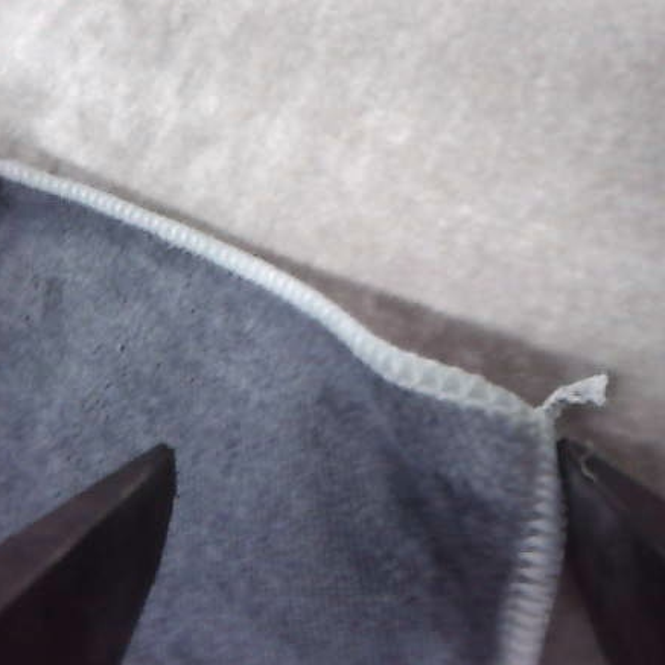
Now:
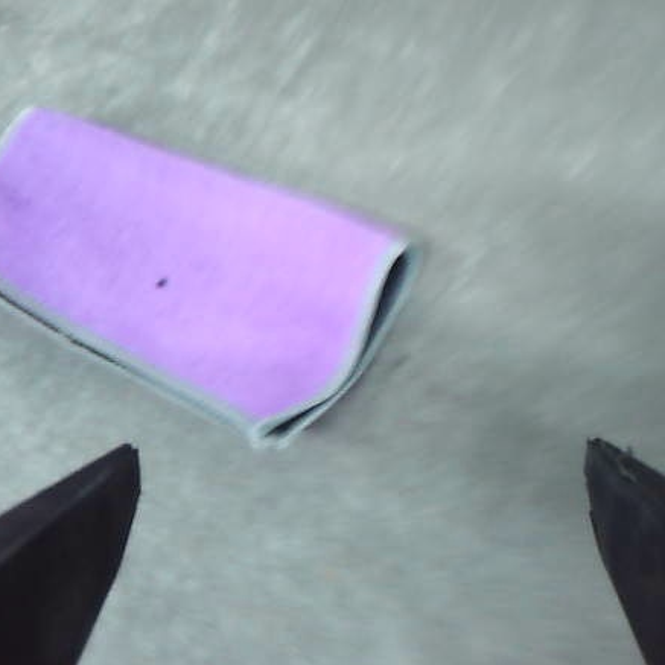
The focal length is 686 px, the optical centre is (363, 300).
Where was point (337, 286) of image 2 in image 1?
out of view
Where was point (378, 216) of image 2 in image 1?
out of view
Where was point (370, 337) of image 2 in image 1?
out of view
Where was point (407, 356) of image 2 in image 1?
out of view
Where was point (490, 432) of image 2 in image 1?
out of view
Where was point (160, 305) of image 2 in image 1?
out of view
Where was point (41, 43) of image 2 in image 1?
out of view
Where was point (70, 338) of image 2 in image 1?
out of view
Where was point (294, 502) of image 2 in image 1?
out of view
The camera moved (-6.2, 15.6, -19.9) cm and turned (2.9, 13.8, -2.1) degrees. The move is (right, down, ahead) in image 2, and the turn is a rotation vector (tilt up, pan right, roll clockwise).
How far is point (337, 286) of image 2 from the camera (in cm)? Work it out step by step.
Match in image 1: out of view, so can't triangulate
Depth by eye ≈ 29.2 cm
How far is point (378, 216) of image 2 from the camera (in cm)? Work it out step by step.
Match in image 1: out of view, so can't triangulate
Depth by eye ≈ 31.8 cm
